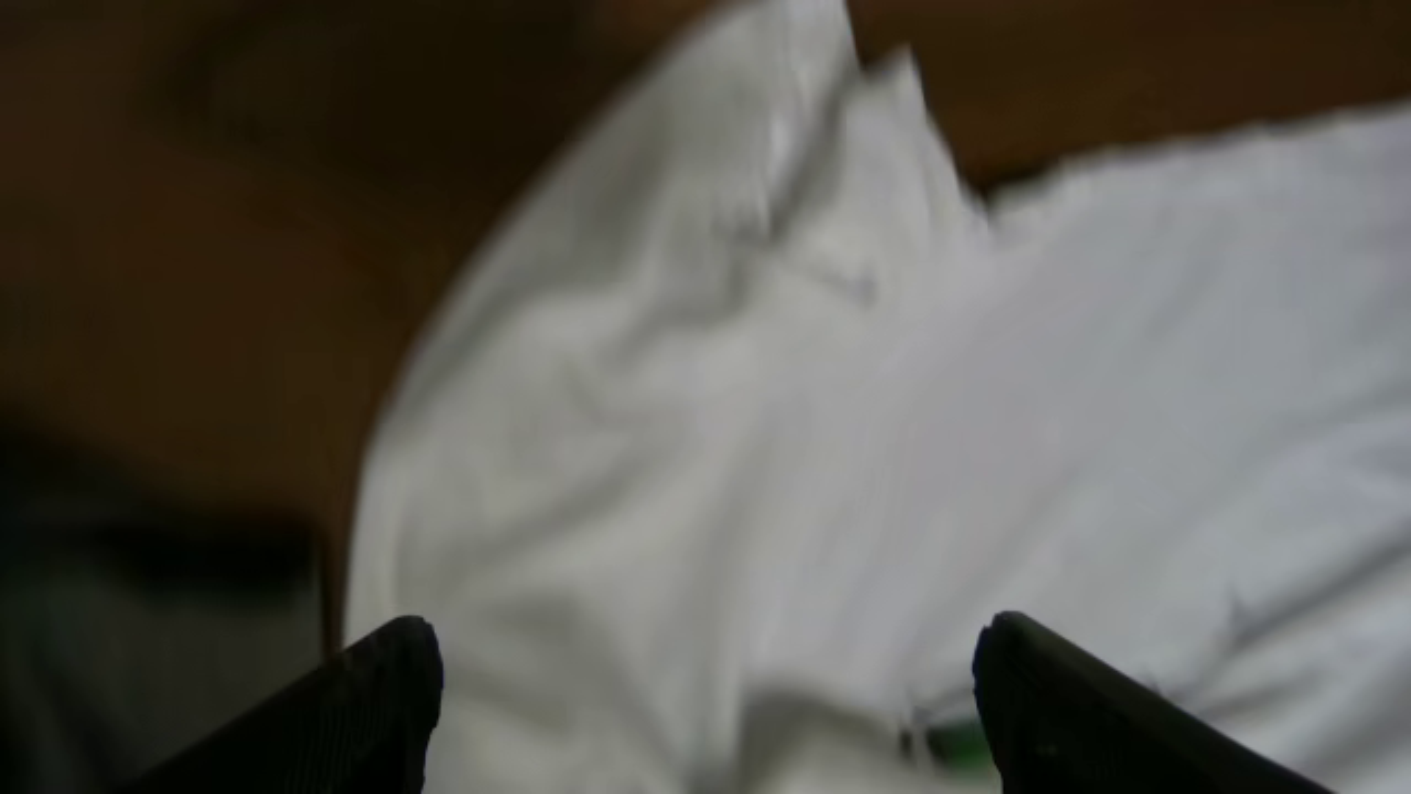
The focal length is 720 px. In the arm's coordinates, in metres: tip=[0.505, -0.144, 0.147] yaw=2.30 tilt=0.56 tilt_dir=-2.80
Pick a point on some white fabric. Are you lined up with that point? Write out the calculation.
White fabric: pixel (816, 411)
Where the gripper would land: (602, 524)
Gap right in the image ≈ 0.076 m
Gap up in the image ≈ 0.040 m
Image right, in the arm's axes = (cos(yaw), sin(yaw)) = (cos(2.30), sin(2.30)) = (-0.666, 0.746)
Image up, in the arm's axes = (-sin(yaw), cos(yaw)) = (-0.746, -0.666)
Move = gap right * image right + gap up * image up = 0.076 * (-0.666, 0.746) + 0.040 * (-0.746, -0.666) = (-0.080, 0.030) m
New position = tip + move = (0.505, -0.144) + (-0.080, 0.030) = (0.425, -0.114) m
Distance to move = sqrt((-0.080)^2 + 0.030^2) = 0.085 m
Lined up (within 0.02 m)? 0.085 >= 0.02, so no
